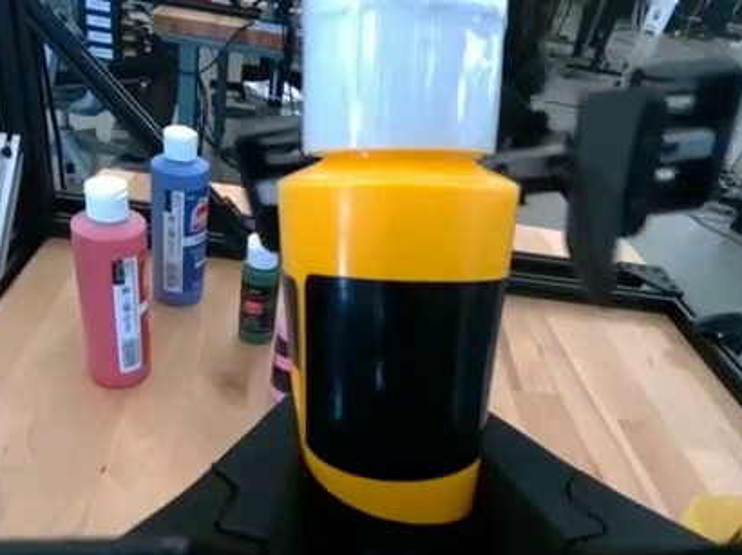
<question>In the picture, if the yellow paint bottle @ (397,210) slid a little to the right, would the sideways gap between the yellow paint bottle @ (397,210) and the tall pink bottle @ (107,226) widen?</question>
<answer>yes</answer>
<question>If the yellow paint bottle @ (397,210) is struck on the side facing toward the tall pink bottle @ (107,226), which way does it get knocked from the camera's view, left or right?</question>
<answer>right</answer>
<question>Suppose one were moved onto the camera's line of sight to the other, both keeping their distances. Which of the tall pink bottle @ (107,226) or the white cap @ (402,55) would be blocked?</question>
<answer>the tall pink bottle</answer>
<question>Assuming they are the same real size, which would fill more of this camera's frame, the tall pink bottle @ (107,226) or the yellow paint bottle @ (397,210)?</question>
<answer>the yellow paint bottle</answer>
